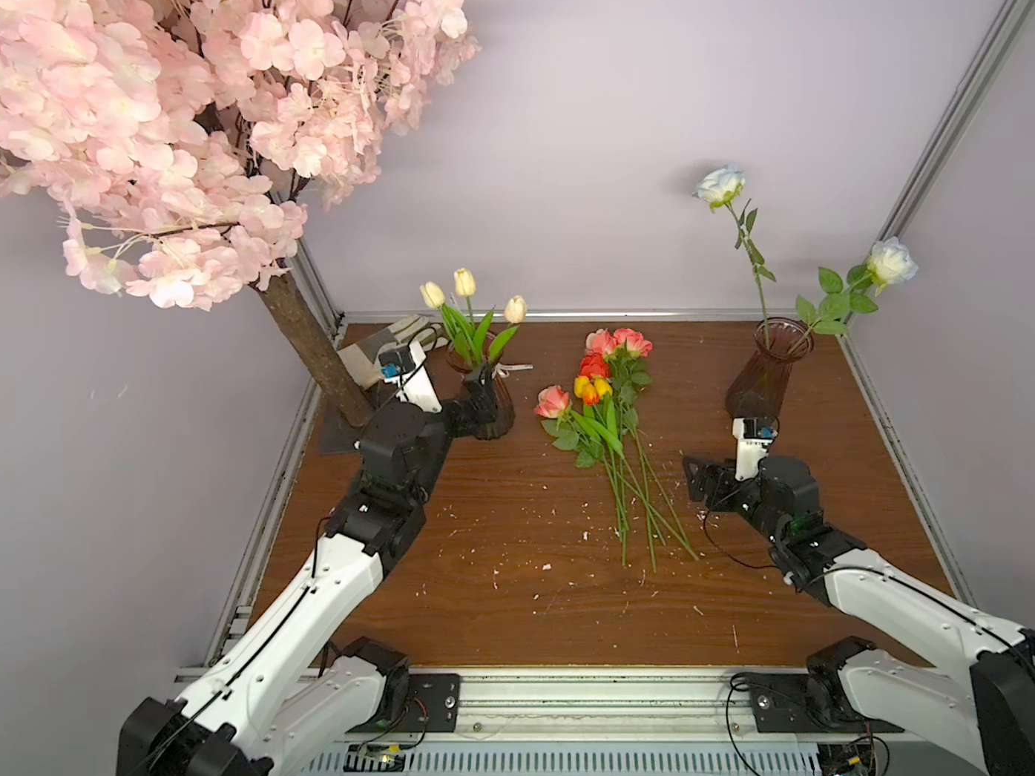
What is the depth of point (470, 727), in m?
0.735
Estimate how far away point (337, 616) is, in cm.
50.2
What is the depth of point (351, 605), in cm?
51.8
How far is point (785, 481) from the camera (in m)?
0.653
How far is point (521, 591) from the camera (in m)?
0.852
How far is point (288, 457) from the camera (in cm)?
106.7
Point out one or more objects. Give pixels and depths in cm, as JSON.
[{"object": "red tulip", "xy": [595, 366], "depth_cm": 107.8}]
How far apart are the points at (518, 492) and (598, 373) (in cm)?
28.2
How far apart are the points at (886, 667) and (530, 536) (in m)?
0.518
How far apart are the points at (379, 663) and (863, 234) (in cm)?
115.0
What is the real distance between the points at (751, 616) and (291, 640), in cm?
65.9
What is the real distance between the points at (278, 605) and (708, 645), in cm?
61.2
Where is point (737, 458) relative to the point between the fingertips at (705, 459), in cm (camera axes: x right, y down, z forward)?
2.0, -1.9, -9.7
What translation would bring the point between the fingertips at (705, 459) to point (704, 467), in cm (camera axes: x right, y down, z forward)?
-2.8, -0.6, -9.7
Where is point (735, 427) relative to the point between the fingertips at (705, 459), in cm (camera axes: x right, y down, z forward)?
2.4, -6.1, -7.8
